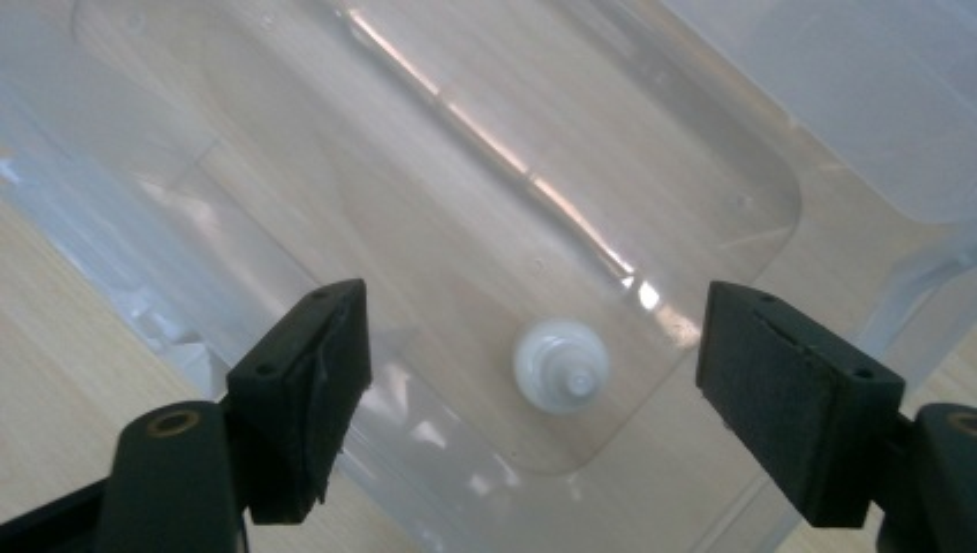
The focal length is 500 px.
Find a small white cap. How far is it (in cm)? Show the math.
Location: (561, 351)
Edge pixels: (514, 367), (607, 367)
Apparent size = 607 - 514 = 93 px
Actual size ~ 3.9 cm
Distance = focal length * actual size / apparent size = 500 * 3.9 / 93 = 21.0 cm
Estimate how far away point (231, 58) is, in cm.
22.2
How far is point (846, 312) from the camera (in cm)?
21.6
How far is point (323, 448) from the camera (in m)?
0.078
